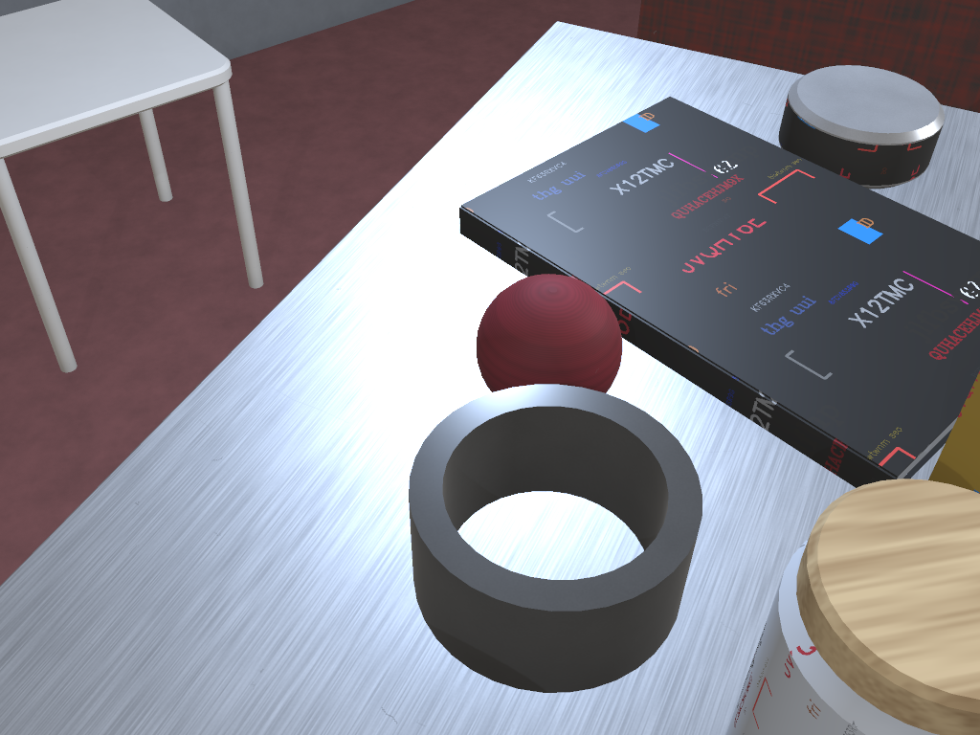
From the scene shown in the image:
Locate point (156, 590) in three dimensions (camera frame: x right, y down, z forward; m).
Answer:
(-0.120, 0.080, 0.369)

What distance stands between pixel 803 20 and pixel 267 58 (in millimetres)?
2061

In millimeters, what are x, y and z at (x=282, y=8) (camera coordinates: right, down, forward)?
(-546, -947, 2701)

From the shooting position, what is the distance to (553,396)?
14.82 inches

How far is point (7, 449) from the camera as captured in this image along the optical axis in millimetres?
1679

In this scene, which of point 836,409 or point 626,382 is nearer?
point 836,409

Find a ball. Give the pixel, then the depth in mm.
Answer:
(548,336), 393 mm

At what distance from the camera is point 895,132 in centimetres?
54.4

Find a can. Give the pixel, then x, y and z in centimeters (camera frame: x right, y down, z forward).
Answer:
[862,124], at (20.0, -13.0, 55.0)

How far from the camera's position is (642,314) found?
18.10 inches

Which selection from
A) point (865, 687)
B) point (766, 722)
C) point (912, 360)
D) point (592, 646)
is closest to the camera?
point (865, 687)

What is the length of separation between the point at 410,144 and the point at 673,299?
199.9cm

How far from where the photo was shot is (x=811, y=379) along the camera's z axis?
0.431 meters

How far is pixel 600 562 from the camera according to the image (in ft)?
1.251

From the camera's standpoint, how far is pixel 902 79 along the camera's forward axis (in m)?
0.588

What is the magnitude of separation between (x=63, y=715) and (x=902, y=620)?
0.855 feet

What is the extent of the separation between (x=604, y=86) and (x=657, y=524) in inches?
14.50

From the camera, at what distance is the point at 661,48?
2.260 ft

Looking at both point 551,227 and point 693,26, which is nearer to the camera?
point 551,227
